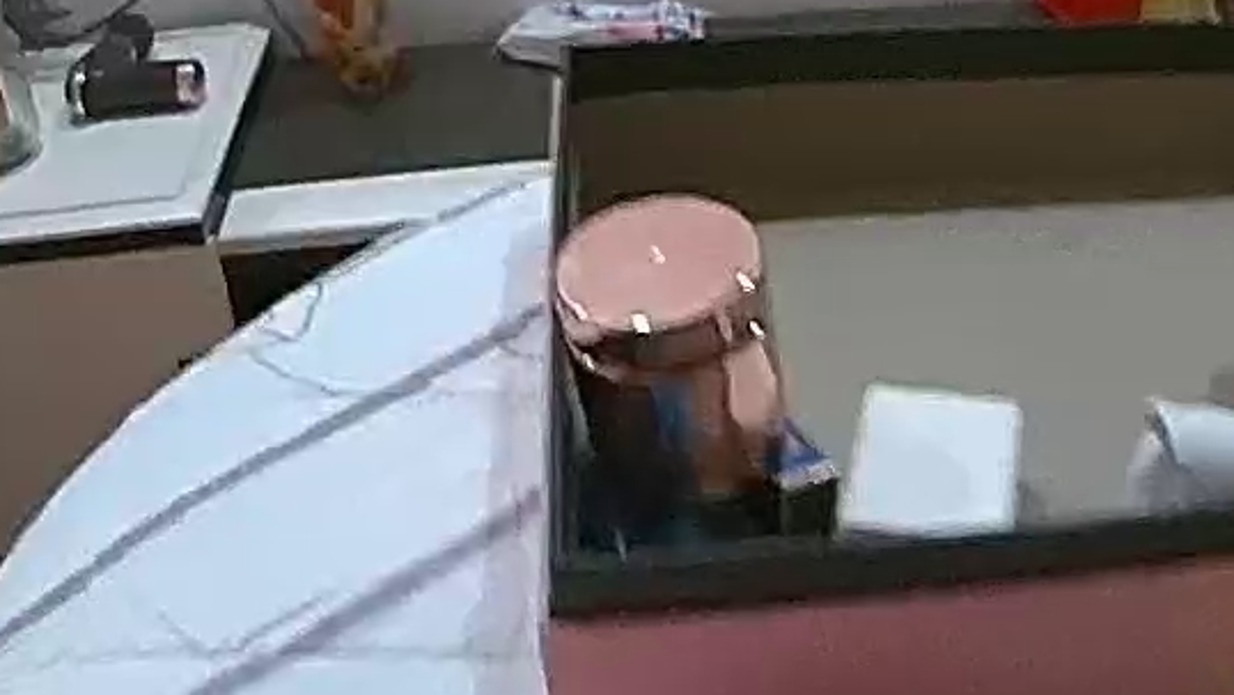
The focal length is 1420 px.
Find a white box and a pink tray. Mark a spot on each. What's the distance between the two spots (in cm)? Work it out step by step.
White box: at (930, 459), depth: about 31.2 cm
Pink tray: at (1129, 627), depth: about 25.6 cm
Gap across the image: about 4.0 cm
Depth gap = 31.2 - 25.6 = 5.6 cm
Straight-line distance = sqrt(gap across the image^2 + depth gap^2) = sqrt(4.0^2 + 5.6^2) = 6.9 cm
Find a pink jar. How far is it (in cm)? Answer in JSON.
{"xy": [668, 342], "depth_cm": 28.7}
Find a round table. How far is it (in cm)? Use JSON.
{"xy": [299, 627], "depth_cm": 30.9}
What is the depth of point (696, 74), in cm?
43.8
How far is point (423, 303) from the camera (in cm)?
42.2
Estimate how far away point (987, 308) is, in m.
0.401
